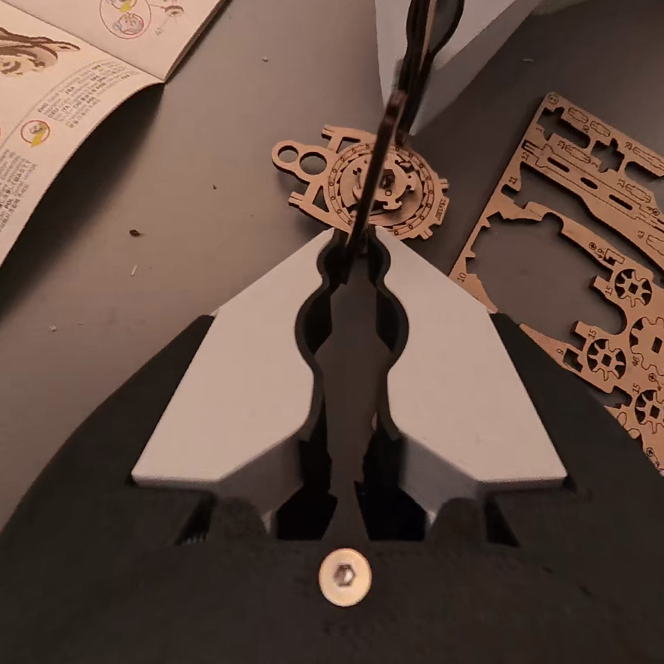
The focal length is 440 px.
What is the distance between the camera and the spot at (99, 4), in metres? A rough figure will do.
0.17 m.

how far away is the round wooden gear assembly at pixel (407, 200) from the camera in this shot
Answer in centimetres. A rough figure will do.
15 cm.

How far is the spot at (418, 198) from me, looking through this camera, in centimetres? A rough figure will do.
15 cm.

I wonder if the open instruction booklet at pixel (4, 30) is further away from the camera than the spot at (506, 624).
Yep.

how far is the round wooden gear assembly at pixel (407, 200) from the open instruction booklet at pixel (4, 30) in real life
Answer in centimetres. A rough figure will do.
16 cm.

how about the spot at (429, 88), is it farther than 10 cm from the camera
Yep.

